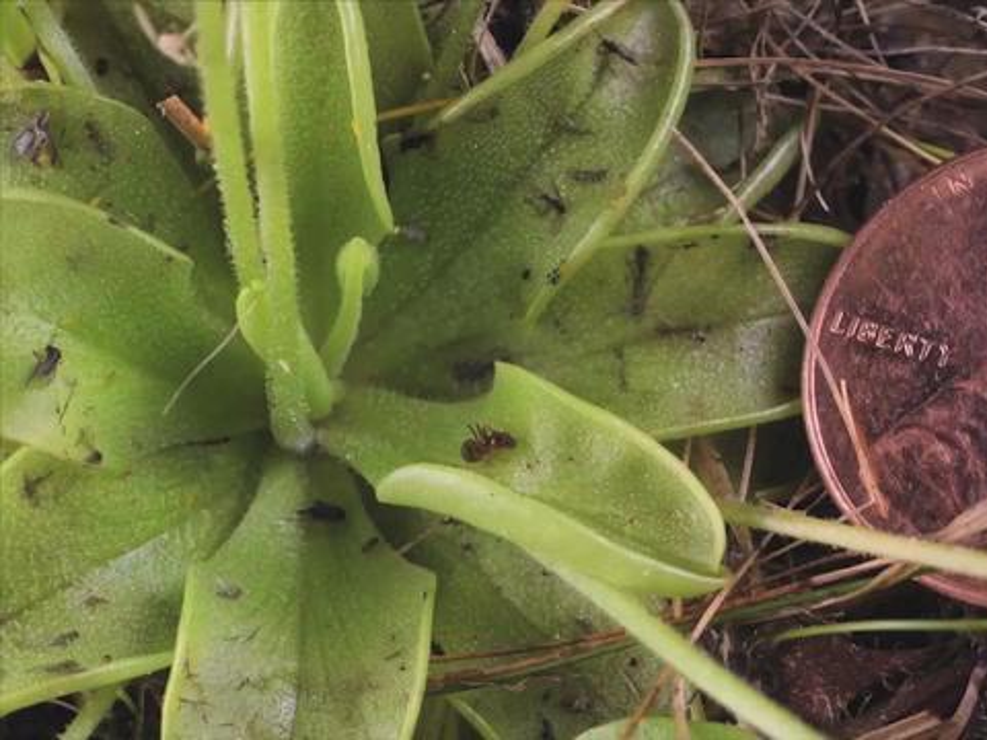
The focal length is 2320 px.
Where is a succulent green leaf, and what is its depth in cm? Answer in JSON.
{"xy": [663, 331], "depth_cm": 9.2}
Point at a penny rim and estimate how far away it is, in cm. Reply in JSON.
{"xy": [922, 192], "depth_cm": 9.2}
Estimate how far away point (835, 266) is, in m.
0.091
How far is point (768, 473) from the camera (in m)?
0.094
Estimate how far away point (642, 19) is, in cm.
9.0
